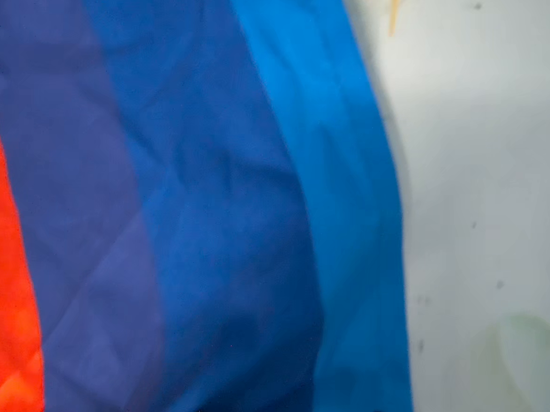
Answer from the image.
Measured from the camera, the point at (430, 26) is 12.4cm away.
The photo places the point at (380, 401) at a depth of 10.3cm.
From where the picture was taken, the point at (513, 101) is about 11.2cm away.
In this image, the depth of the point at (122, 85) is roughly 11.4cm.
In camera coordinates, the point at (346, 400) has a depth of 10.5cm.
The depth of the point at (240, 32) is 11.8cm.
